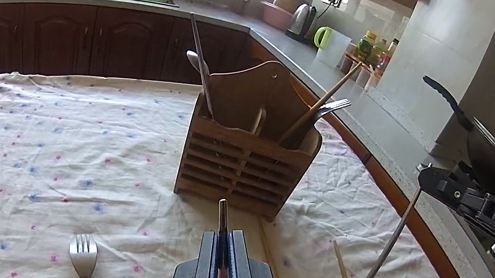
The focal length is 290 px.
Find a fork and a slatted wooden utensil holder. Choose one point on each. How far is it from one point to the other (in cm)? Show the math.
Fork: at (83, 259), depth ≈ 23.8 cm
Slatted wooden utensil holder: at (247, 162), depth ≈ 32.7 cm
Offset across the image ≈ 18.5 cm
Depth offset = 32.7 − 23.8 = 8.9 cm
Straight-line distance = √(offset across the image² + depth offset²) = √(18.5² + 8.9²) = 20.5 cm
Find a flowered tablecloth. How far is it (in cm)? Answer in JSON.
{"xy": [58, 158], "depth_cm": 33.7}
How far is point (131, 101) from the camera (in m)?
0.495
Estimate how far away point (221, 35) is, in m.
1.230
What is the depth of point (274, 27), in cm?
151.4
